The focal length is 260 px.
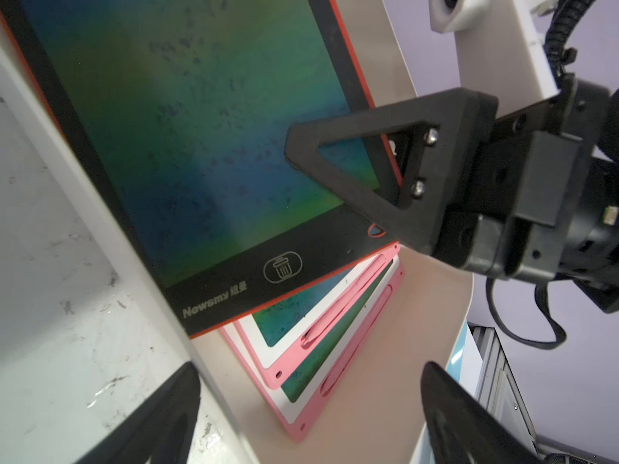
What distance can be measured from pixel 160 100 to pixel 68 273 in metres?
0.092

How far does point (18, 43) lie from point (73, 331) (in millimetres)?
120

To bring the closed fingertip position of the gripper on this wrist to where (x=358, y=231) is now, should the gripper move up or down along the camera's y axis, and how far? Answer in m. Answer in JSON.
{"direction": "up", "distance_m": 0.049}

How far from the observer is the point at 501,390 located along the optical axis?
0.445 m

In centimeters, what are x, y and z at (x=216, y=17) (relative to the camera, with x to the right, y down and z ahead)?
(-4.2, -9.2, 11.9)

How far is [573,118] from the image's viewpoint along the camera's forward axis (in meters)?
0.086

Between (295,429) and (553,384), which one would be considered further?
(553,384)

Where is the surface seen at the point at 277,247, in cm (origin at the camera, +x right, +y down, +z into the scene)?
(-1.6, 0.7, 13.1)

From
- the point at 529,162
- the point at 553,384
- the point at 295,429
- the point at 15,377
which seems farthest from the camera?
the point at 553,384

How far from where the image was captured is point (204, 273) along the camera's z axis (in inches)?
5.20

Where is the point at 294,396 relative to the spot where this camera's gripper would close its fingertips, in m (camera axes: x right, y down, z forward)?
(-0.013, 0.061, 0.093)

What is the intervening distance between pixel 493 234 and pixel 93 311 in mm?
188

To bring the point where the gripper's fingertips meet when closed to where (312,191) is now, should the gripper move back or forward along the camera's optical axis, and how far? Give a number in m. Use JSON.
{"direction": "forward", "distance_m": 0.032}

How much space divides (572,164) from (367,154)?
7.6 centimetres

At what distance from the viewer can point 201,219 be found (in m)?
0.128

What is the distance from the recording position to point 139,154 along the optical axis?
0.402ft

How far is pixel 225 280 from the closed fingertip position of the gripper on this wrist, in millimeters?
64

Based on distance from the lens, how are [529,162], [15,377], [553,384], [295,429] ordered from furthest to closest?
[553,384]
[295,429]
[15,377]
[529,162]

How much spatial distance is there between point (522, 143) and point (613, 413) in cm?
61.5

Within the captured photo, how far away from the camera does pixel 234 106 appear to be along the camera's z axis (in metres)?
0.123

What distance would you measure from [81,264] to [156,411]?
102 mm

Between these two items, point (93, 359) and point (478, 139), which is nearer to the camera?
point (478, 139)

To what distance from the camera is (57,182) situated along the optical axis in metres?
0.133

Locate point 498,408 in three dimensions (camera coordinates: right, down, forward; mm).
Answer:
(313, 273, 424)

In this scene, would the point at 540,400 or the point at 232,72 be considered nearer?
the point at 232,72

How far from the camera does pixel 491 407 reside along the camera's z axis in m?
0.421

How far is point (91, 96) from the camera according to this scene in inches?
4.59
